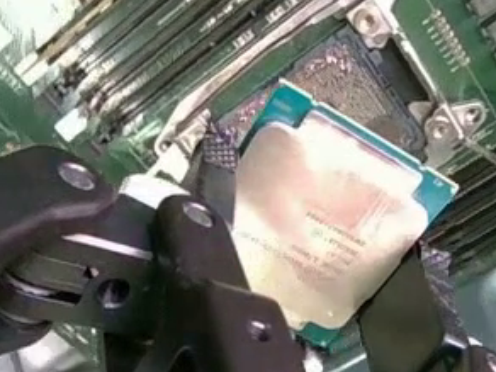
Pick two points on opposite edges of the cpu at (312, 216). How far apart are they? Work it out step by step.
Physical size ≈ 4.2 cm
Opposite edges: (236, 168), (392, 268)
Size in the image = √((392 - 236)² + (268 - 168)²) = 185 px
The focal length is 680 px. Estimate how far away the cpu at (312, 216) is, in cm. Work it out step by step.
Depth = focal length · physical size / size in the image = 680 · 4.2 / 185 = 15.4 cm
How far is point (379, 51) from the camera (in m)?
0.22
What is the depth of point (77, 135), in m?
0.22
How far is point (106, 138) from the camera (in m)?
0.24
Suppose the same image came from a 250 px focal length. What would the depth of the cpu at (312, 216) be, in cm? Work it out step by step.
Depth = focal length · physical size / size in the image = 250 · 4.2 / 185 = 5.7 cm
